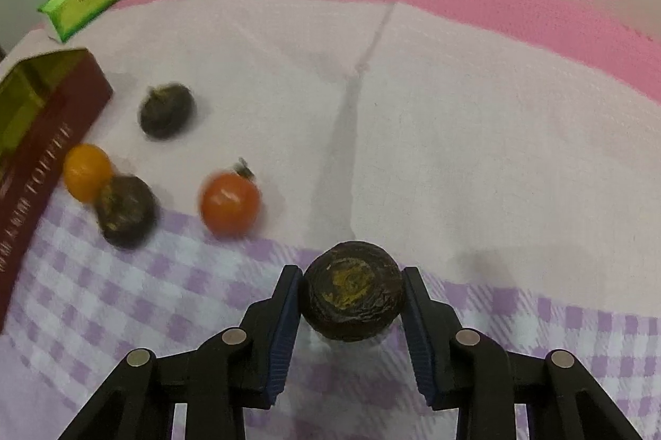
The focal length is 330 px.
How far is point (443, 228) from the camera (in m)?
0.163
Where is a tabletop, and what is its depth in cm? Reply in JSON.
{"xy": [453, 128], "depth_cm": 19.6}
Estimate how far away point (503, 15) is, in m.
0.282
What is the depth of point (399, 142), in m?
0.189
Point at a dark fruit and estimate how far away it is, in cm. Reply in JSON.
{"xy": [352, 292], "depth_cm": 10.3}
